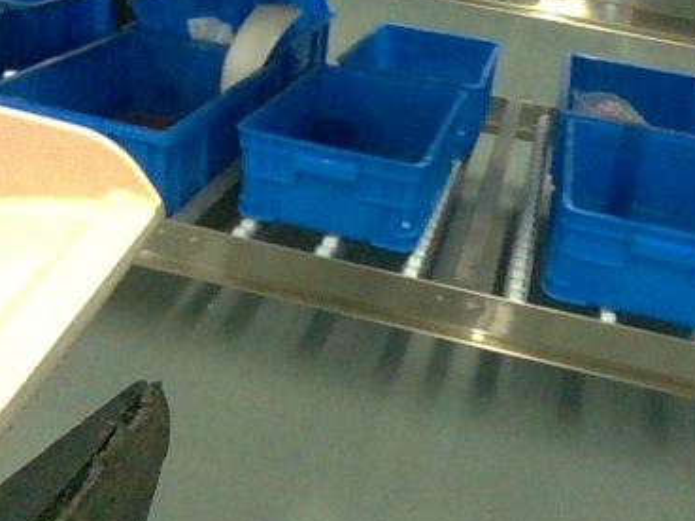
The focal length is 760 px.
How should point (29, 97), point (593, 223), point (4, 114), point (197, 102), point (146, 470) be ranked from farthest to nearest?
1. point (197, 102)
2. point (29, 97)
3. point (593, 223)
4. point (4, 114)
5. point (146, 470)

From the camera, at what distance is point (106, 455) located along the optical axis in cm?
8.7

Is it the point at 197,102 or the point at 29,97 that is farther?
the point at 197,102

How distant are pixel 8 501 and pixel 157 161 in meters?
1.172

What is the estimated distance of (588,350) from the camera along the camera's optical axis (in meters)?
1.147

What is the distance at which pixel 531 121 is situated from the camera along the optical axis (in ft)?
6.260

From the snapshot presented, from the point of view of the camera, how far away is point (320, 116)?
1.613m

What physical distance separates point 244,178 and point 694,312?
74.8 centimetres

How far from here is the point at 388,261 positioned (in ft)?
4.225

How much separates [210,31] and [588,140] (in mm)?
834

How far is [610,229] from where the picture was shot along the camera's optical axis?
3.579 feet

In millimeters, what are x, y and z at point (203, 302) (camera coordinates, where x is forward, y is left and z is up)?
(1637, 301, -88)

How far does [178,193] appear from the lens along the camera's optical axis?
4.165 feet

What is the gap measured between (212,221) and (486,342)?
0.501 m

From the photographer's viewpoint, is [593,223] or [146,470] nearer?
[146,470]

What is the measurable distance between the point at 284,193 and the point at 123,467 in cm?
118.5

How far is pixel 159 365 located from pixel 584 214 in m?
0.850

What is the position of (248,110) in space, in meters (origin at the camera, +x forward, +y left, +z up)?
(1.477, 0.190, 0.293)

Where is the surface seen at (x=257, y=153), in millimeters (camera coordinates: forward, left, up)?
(1236, 143, 174)

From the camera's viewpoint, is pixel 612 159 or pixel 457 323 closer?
pixel 457 323

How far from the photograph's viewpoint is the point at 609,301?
3.801 ft

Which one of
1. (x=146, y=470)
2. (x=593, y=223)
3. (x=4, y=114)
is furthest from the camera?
(x=593, y=223)

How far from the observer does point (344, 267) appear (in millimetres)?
1206
